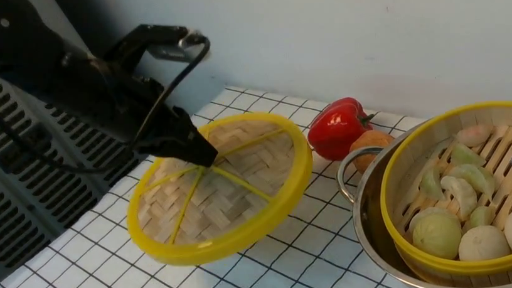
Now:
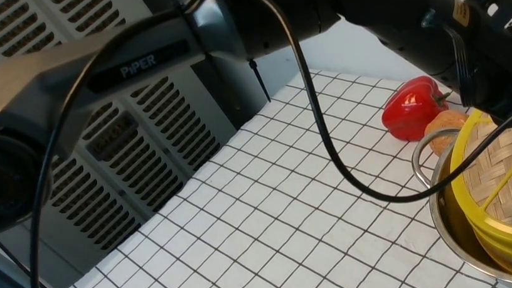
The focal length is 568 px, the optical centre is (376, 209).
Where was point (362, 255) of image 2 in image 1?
[286, 269]
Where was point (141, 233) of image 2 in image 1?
[51, 248]
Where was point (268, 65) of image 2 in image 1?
[193, 82]
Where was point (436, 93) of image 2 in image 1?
[360, 114]
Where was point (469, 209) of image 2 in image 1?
[391, 223]
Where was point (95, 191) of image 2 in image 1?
[1, 205]
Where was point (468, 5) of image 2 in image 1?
moved
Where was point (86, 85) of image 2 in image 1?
moved
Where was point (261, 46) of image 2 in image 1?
moved
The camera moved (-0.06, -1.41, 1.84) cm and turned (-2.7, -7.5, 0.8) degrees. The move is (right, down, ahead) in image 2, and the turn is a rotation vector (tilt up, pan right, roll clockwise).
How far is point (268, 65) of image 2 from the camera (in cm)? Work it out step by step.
Match in image 1: (193, 82)
Lens distortion: small
Corrected for the turn = (193, 82) rotated by (2.7, 7.5, -0.8) degrees = (269, 60)
Disparity in y = 60 − 65 = -5 px, too small to triangulate
Depth by eye ≈ 111.9 cm
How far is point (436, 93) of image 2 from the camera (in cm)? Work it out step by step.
Match in image 1: (360, 114)
Lens distortion: small
Corrected for the turn = (360, 114) rotated by (2.7, 7.5, -0.8) degrees = (433, 85)
Disparity in y = 85 − 93 = -8 px, too small to triangulate
Depth by eye ≈ 77.1 cm
